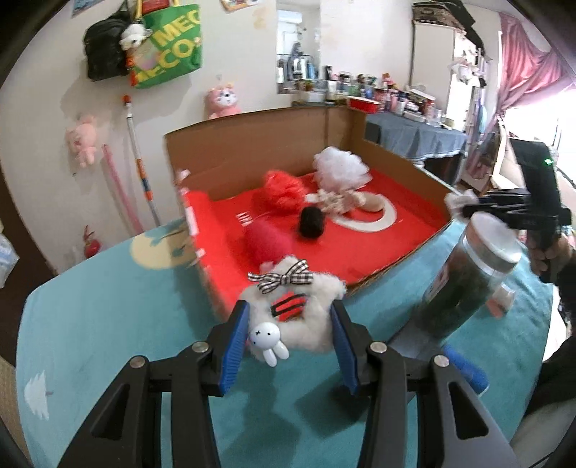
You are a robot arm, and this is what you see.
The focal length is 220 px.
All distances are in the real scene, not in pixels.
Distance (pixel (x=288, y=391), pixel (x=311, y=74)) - 58.5 inches
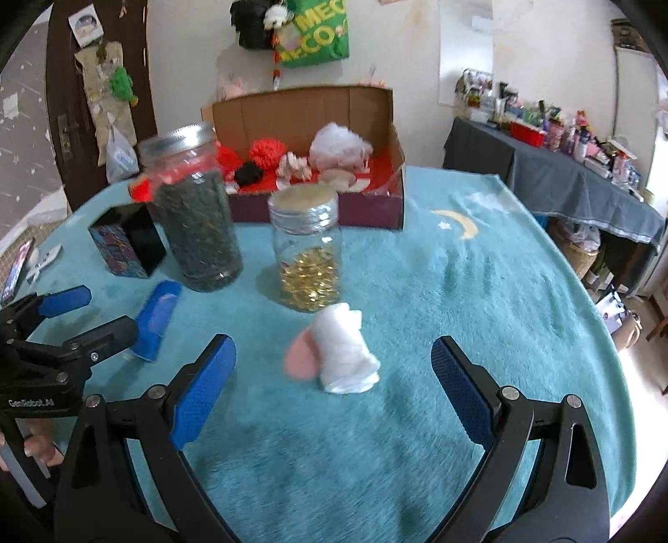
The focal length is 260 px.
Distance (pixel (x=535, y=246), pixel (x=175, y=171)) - 13.8 inches
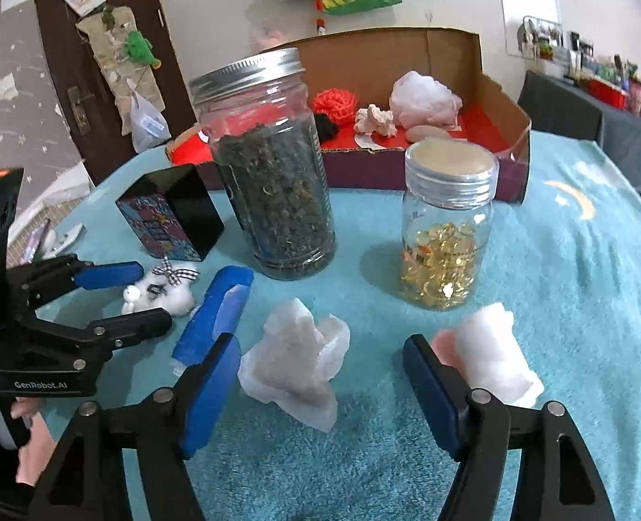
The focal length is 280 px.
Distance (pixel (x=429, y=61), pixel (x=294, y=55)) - 13.5 inches
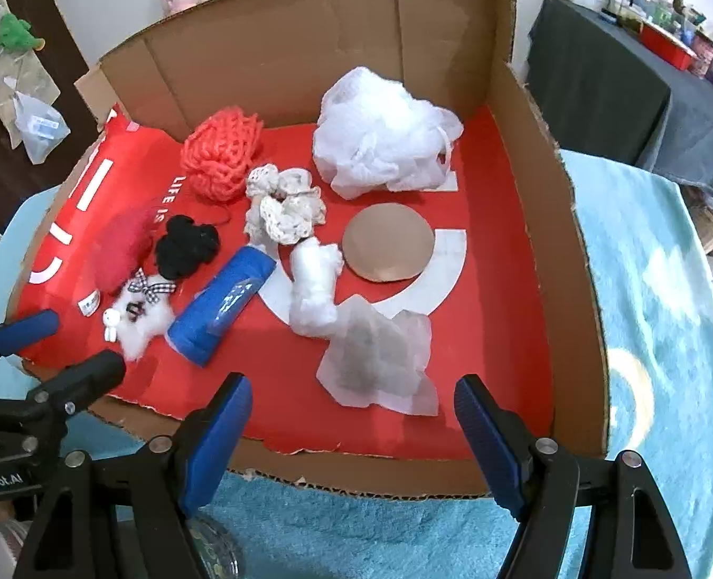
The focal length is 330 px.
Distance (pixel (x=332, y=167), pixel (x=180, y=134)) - 8.1 inches
